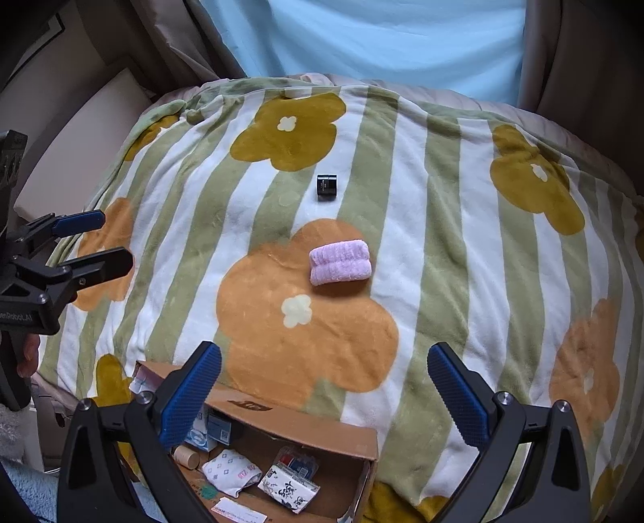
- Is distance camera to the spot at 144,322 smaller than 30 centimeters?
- No
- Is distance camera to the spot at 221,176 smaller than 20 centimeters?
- No
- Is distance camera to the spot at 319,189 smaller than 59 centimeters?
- Yes
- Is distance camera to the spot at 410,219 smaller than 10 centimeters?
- No
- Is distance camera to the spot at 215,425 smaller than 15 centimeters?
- No
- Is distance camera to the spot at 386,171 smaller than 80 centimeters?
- Yes
